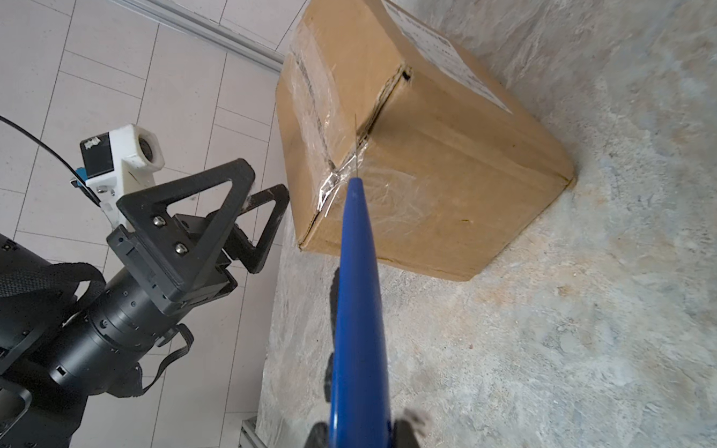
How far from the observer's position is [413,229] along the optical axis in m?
0.246

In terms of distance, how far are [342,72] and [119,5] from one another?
0.714 m

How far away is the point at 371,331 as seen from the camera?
0.295ft

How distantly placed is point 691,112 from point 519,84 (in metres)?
0.128

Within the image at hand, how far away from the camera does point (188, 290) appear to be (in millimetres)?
218

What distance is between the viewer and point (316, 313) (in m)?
0.549

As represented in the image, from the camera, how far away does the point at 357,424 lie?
0.074 meters

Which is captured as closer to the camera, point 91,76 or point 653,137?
point 653,137

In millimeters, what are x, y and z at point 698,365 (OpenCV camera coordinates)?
(170, 66, 180)

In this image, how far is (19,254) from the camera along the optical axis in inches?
9.36

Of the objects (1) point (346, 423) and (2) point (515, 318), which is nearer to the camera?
(1) point (346, 423)

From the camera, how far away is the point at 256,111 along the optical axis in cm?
82.2

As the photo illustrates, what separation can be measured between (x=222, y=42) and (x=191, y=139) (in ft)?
0.682

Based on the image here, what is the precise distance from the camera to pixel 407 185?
21.7 centimetres

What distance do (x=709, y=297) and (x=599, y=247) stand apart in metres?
0.057

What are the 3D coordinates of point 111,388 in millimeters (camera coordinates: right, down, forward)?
(-202, 126, 287)

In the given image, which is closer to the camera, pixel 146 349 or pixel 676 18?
pixel 676 18

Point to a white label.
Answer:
(443, 51)
